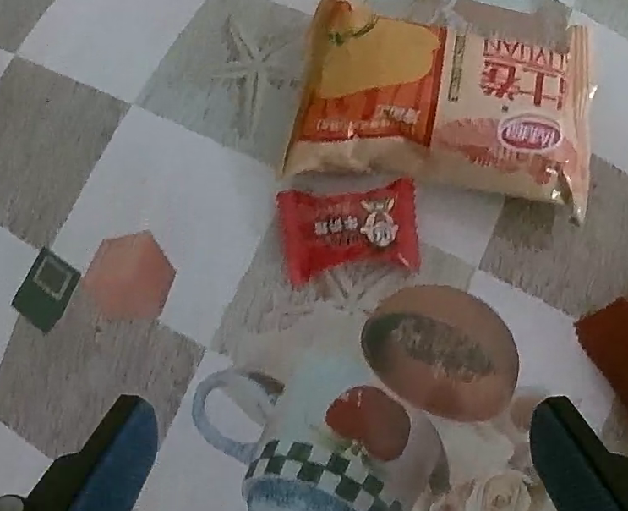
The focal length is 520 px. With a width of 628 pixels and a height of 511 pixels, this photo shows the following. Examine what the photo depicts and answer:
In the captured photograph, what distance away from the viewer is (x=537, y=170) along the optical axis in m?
0.140

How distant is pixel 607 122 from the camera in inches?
6.87

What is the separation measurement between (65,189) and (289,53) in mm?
94

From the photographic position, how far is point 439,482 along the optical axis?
0.151 meters

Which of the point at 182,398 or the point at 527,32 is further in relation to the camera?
the point at 527,32

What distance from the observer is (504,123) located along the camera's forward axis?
0.135 metres

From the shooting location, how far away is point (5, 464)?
0.151 m

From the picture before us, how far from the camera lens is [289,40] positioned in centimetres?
18.1

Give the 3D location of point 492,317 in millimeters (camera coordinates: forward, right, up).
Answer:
(161, 58, -20)

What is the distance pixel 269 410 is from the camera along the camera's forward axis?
15.6 centimetres

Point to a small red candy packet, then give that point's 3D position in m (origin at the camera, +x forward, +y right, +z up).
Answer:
[349,231], at (0.153, 0.010, 0.007)

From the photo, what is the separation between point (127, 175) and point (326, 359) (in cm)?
9.2

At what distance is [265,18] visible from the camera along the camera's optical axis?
0.183 m

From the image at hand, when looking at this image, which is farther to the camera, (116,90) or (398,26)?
(116,90)

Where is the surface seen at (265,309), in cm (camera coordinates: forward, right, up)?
(16.2, -1.5, -1.7)

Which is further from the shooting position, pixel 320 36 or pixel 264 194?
pixel 264 194

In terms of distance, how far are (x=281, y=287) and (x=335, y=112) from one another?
5.7 centimetres

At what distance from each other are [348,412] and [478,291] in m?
0.057
